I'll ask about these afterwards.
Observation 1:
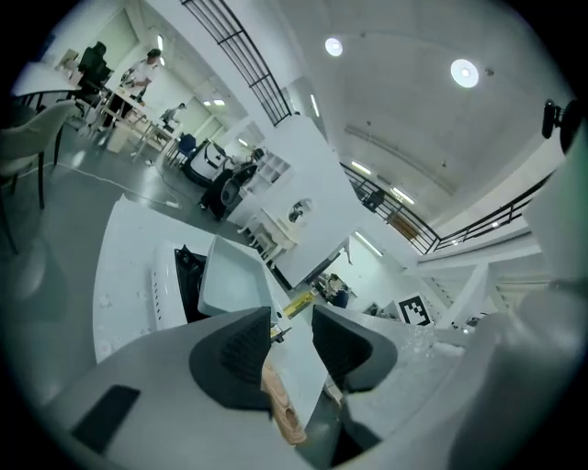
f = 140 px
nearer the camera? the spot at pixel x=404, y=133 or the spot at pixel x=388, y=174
Should be the spot at pixel x=404, y=133.

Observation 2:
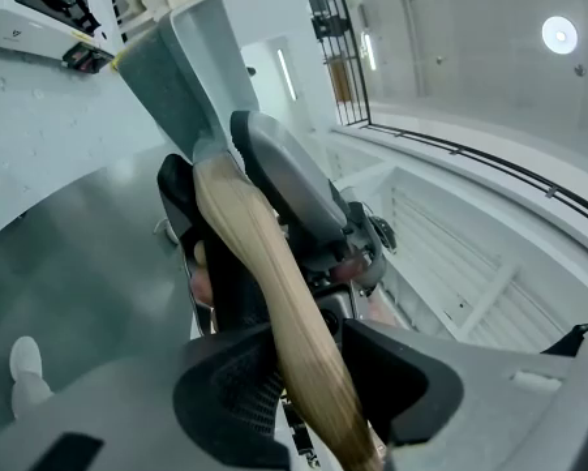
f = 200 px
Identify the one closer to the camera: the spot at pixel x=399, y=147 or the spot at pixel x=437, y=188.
That's the spot at pixel x=437, y=188.

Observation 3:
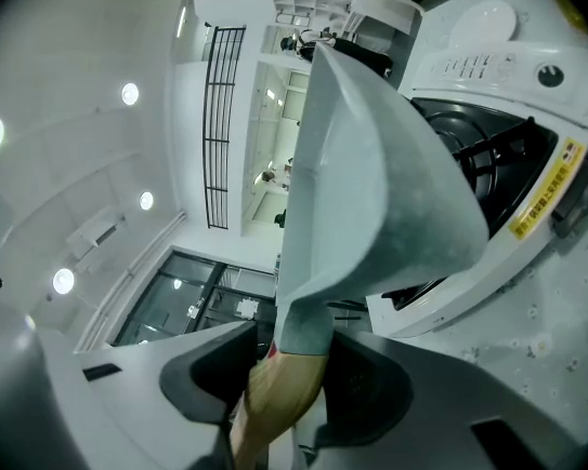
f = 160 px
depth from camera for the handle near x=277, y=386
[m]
The depth is 0.06 meters.

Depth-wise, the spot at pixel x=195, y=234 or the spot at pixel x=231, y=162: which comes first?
I'd say the spot at pixel x=231, y=162.

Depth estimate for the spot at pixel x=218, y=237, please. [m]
Approximately 5.23 meters.

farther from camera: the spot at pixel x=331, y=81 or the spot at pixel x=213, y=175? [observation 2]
The spot at pixel x=331, y=81 is the farther one.

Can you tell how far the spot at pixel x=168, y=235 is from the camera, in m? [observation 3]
About 4.61 meters.

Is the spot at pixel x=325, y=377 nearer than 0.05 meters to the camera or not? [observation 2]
Nope.

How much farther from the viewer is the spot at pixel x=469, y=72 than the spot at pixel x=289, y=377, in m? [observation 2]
Around 1.69 meters deeper.

